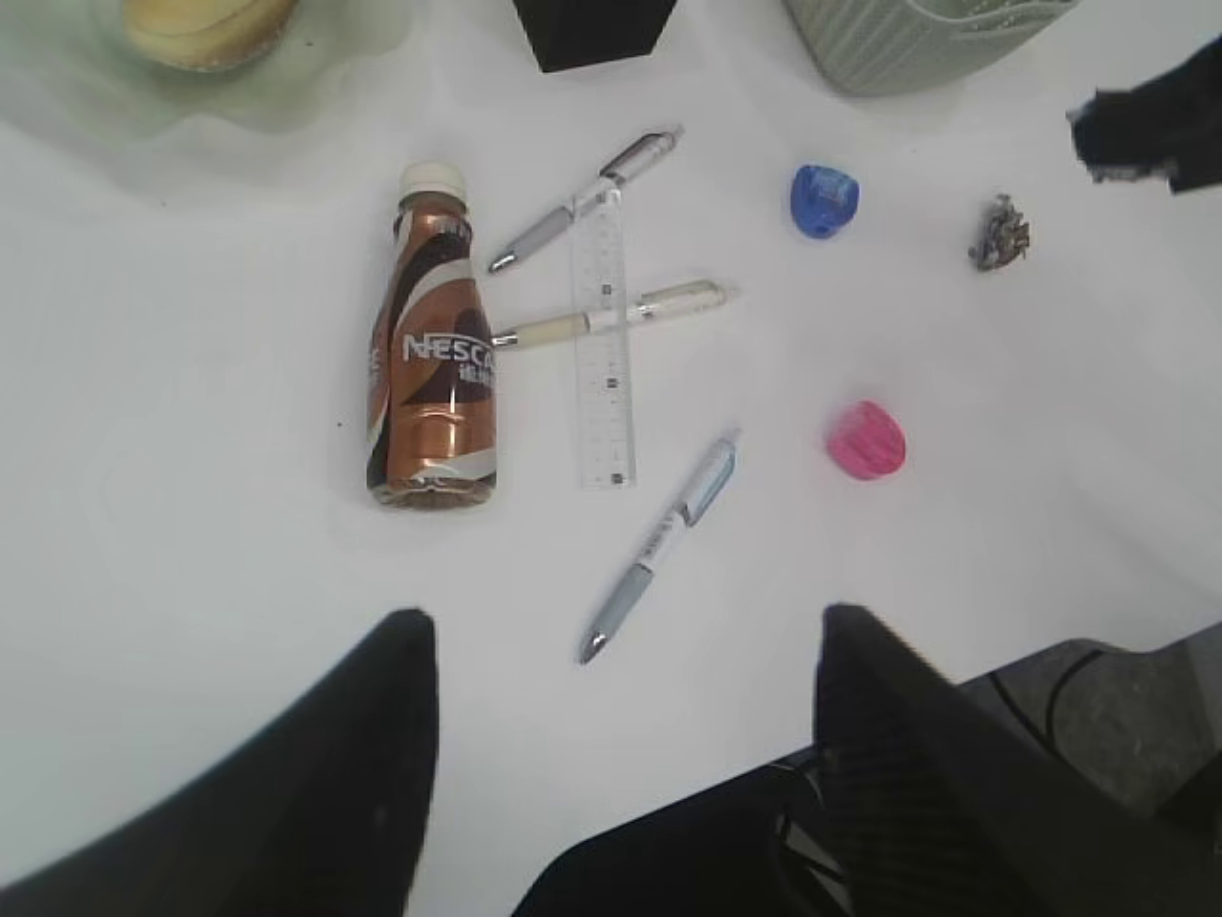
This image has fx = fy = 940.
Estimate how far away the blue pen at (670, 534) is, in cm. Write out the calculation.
True size ≈ 14.2 cm
Opposite edges: (581, 663), (736, 439)
Apparent size = √((736 − 581)² + (663 − 439)²) = 272 px
Distance = focal length × true size ÷ apparent size = 940 × 14.2 ÷ 272 = 49.1 cm
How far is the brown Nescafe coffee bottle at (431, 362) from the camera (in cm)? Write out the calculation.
True size ≈ 16.5 cm
Opposite edges: (431, 163), (431, 509)
Apparent size = 509 − 163 = 346 px
Distance = focal length × true size ÷ apparent size = 940 × 16.5 ÷ 346 = 44.8 cm
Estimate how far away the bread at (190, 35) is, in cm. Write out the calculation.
True size ≈ 7.1 cm
Opposite edges: (126, 35), (279, 35)
Apparent size = 279 − 126 = 153 px
Distance = focal length × true size ÷ apparent size = 940 × 7.1 ÷ 153 = 43.6 cm
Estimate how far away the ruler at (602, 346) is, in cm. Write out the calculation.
True size ≈ 16.1 cm
Opposite edges: (597, 194), (608, 488)
Apparent size = √((608 − 597)² + (488 − 194)²) = 294 px
Distance = focal length × true size ÷ apparent size = 940 × 16.1 ÷ 294 = 51.5 cm
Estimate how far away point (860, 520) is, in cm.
51.1
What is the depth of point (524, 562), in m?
0.453
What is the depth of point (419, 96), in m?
0.503
